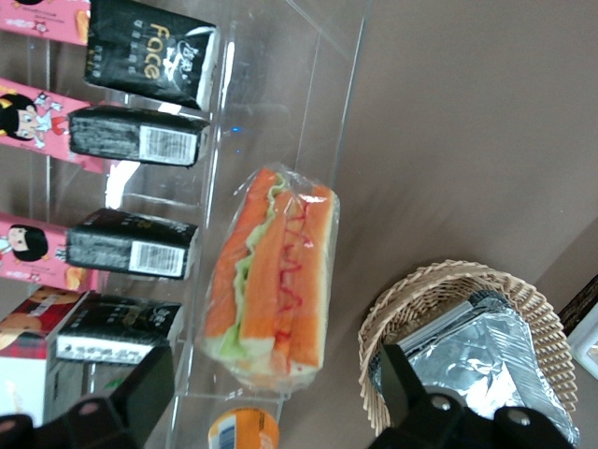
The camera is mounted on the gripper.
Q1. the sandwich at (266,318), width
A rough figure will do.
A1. ~0.05 m

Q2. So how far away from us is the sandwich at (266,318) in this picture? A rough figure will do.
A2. ~0.13 m

